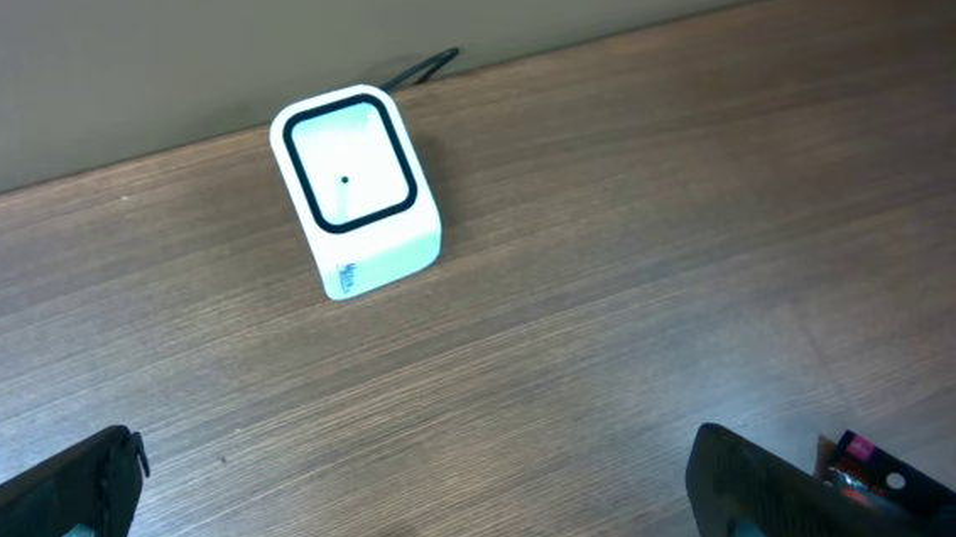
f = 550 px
In gripper-forward terms, how far away is the white barcode scanner at column 338, row 134 from the tips in centimeters? Answer in JSON.
=> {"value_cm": 29.5}
How far across, left or right, is the white barcode scanner at column 338, row 134 from the jaws in centimeters? Answer in JSON. Positive means right.
=> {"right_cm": -5.2}
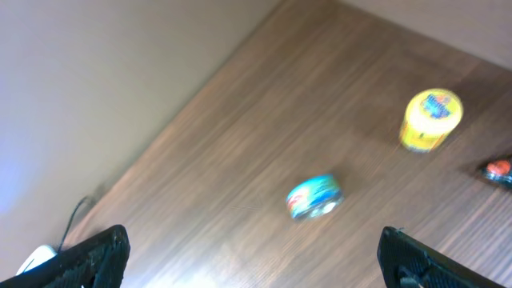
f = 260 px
In gripper-forward terms, how far away is the small yellow can at column 433, row 118 from the tips in centimeters? Answer in JSON.
=> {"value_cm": 22.3}
How far across, left or right, is the small yellow can at column 433, row 118 from the jaws in centimeters? Answer in JSON. Use signs: + is right.
=> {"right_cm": 21.4}
